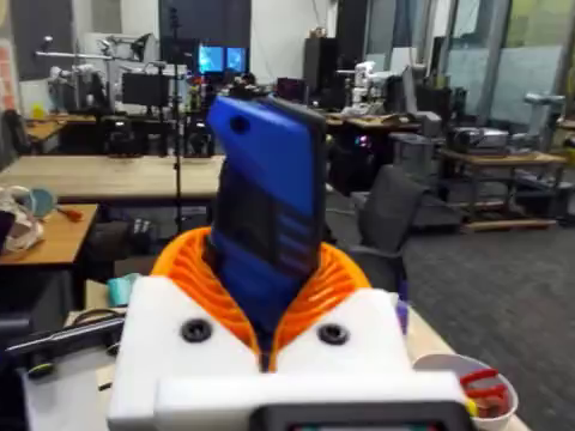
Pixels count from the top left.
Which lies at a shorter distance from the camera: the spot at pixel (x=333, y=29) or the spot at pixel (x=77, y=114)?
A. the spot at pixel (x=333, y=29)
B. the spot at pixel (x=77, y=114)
B. the spot at pixel (x=77, y=114)
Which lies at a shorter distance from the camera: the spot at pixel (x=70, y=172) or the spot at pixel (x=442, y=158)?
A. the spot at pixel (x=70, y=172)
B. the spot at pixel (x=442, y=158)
A. the spot at pixel (x=70, y=172)
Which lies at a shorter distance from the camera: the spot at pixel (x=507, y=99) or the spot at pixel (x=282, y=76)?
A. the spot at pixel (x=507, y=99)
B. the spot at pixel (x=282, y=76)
A. the spot at pixel (x=507, y=99)
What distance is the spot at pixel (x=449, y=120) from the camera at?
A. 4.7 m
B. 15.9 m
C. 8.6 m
A. 4.7 m
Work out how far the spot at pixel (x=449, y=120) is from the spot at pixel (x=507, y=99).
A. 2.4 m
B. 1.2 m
B. 1.2 m
